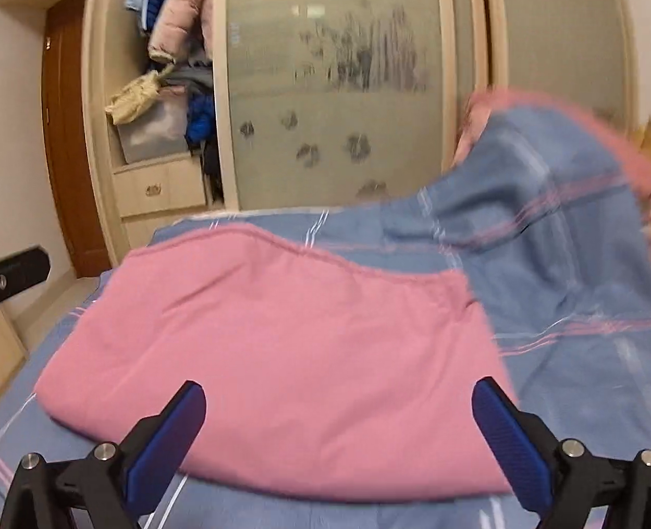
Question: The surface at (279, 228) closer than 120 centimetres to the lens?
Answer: Yes.

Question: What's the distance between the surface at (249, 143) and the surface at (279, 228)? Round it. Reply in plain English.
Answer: Somewhere around 40 centimetres.

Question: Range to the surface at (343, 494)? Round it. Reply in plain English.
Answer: About 20 centimetres.

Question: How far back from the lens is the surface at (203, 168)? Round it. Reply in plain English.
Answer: Around 108 centimetres.

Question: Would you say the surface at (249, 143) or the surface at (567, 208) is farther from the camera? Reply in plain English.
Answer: the surface at (249, 143)

